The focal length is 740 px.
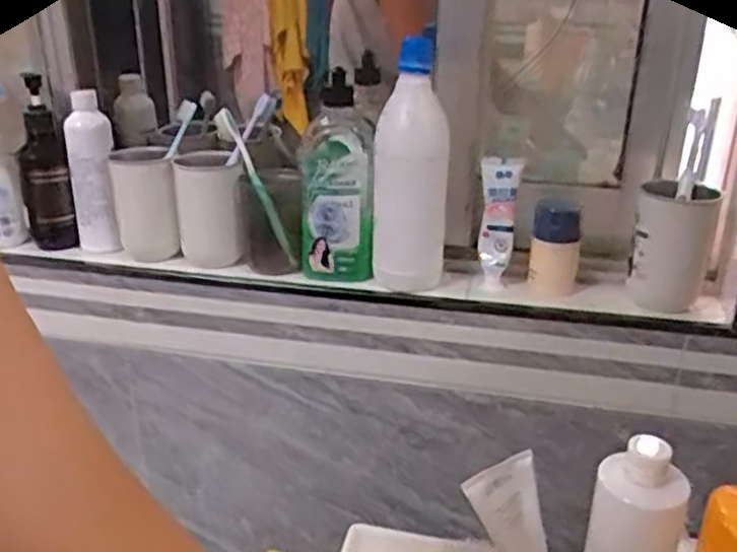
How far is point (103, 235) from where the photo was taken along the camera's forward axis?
869 mm

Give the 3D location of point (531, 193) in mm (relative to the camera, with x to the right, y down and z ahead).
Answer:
(186, -95, 852)

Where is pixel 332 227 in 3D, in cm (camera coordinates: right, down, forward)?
(-3.8, -5.1, 78.5)

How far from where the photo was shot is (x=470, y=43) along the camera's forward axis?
762mm

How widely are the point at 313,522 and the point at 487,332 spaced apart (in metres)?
0.34

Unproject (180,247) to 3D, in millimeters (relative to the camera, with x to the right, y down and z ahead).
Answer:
(-215, -33, 852)

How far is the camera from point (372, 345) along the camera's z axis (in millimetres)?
820

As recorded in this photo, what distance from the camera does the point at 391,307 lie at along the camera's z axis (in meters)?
0.80

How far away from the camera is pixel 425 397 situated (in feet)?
2.72

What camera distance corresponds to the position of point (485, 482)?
566 mm

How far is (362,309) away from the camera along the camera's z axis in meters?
0.81

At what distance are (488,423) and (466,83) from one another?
369 mm

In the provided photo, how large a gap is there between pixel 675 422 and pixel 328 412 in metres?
0.38

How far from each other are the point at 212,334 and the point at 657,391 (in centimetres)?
49.6

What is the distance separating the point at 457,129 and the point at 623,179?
0.715ft

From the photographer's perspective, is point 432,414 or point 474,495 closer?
point 474,495

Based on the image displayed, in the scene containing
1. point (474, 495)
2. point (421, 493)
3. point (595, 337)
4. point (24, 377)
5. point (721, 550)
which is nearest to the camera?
point (24, 377)

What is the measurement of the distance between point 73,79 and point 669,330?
2.322ft

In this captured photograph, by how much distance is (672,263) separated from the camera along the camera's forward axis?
0.77 metres

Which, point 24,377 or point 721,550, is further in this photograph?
point 721,550

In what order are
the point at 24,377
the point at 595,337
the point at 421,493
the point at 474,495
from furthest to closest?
the point at 421,493, the point at 595,337, the point at 474,495, the point at 24,377

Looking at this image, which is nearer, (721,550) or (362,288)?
(721,550)

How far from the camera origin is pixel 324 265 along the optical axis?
80.7 cm
